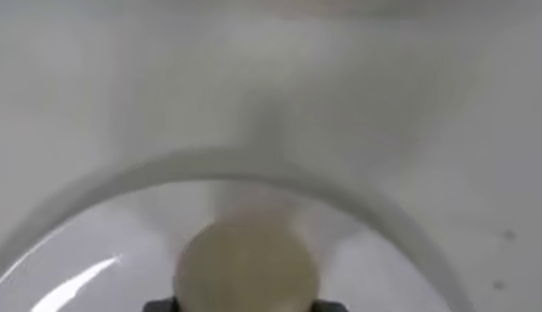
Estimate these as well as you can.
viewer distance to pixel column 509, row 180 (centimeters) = 33.5
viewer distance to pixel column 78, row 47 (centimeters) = 31.9
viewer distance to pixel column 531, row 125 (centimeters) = 34.2
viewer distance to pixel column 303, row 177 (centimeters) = 32.0
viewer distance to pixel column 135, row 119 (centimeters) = 31.5
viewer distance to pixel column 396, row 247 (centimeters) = 31.7
